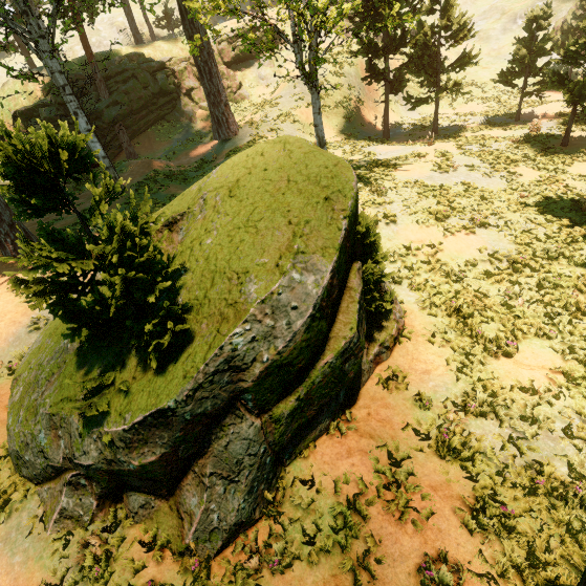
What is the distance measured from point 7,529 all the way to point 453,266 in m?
13.0

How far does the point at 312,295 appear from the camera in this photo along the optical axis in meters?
5.36

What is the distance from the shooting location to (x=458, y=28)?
2057 centimetres

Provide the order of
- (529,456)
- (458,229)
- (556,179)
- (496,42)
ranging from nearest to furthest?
(529,456)
(458,229)
(556,179)
(496,42)

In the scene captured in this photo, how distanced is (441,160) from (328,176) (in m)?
12.7

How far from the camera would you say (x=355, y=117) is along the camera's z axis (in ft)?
88.3

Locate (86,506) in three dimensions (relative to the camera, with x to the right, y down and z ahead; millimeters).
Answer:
(-3956, 4088, 6336)

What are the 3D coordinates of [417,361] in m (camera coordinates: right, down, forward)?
(3.12, 1.70, 8.54)

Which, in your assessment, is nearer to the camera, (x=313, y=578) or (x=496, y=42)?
(x=313, y=578)

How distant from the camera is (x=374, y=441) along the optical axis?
6995mm

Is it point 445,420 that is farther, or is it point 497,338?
point 497,338

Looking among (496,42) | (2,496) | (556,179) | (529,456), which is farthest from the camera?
(496,42)

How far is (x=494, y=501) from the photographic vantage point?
19.4 ft

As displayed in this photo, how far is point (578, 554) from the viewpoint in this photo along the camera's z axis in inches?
209

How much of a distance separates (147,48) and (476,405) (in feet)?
135

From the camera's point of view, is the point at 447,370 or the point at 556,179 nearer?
the point at 447,370

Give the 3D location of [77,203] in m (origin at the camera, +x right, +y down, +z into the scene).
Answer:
(-14.10, -5.83, 21.36)

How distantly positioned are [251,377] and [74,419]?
3536mm

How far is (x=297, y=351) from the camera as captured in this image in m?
5.45

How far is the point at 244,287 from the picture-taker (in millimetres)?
5445

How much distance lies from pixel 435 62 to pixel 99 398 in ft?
91.7

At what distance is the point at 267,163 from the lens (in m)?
7.42

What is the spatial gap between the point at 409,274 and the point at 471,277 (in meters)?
1.92
